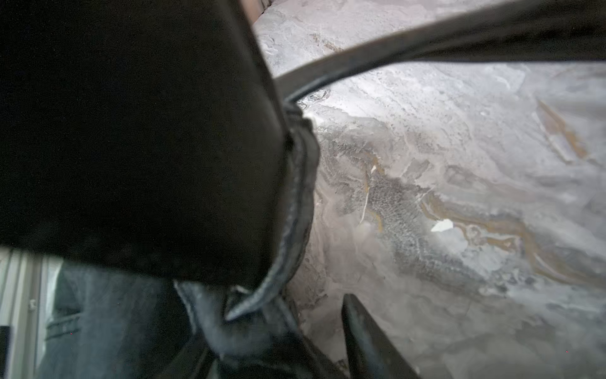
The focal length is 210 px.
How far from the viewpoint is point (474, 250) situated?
12.8cm

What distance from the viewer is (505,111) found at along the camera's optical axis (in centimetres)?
15.9

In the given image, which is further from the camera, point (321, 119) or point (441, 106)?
point (321, 119)

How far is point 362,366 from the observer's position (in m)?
0.07

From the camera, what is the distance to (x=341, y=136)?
0.22 metres

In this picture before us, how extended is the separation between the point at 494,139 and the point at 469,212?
59mm

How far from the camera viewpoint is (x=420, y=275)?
0.13m

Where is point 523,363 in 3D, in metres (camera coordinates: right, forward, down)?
(0.110, 0.100, 0.078)

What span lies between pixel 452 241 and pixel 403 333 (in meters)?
0.06

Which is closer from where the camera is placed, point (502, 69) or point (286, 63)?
point (502, 69)

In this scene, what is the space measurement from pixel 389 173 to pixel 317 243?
8.0 cm

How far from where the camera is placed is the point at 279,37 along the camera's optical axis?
406mm

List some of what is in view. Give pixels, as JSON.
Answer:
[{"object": "belt", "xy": [426, 42]}]

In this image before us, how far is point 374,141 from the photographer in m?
0.20

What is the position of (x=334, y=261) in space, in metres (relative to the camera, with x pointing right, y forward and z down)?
(0.033, 0.160, 0.052)

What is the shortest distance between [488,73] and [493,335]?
0.19 meters

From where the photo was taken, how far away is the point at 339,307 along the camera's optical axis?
14.3cm

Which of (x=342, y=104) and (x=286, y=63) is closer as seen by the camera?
(x=342, y=104)
